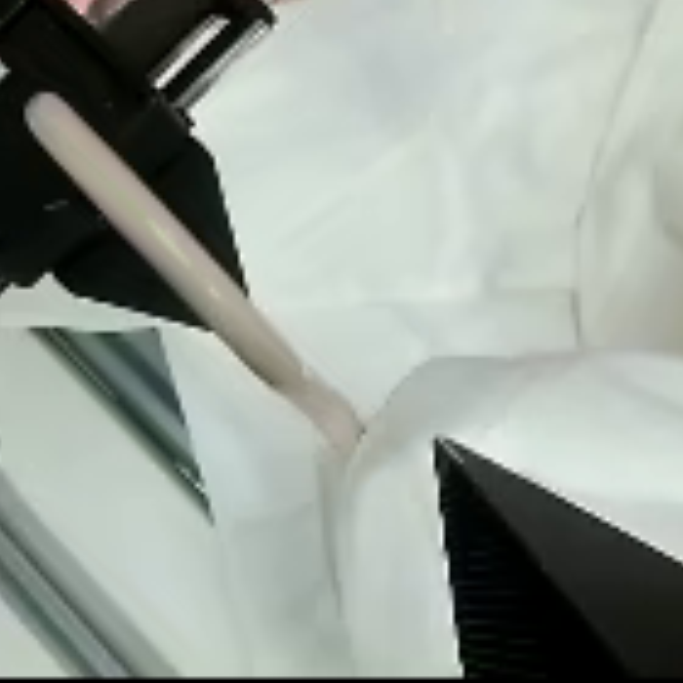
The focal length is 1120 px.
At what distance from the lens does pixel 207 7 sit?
1.013ft

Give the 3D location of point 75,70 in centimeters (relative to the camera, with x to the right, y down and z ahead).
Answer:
(-6.3, -6.5, 26.0)

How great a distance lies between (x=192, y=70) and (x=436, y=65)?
16.6cm

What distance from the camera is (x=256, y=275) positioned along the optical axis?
1.571 feet

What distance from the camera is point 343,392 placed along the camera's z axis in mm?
472

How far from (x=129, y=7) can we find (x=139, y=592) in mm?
285

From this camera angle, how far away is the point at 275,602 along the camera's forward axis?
485 mm

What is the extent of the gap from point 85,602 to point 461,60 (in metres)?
0.293

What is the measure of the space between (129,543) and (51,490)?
4.7 cm

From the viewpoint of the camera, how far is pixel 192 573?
19.55 inches

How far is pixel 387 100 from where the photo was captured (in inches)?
18.17

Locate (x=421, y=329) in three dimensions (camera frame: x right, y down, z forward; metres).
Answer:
(0.032, -0.005, 0.462)

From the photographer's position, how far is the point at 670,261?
1.426ft

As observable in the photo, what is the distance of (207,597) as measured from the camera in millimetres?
495

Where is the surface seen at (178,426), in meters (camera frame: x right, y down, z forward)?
(-0.073, 0.038, 0.498)

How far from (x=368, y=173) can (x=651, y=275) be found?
11.7 centimetres

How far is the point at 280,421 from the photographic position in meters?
0.481

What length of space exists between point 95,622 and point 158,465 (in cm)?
8.1
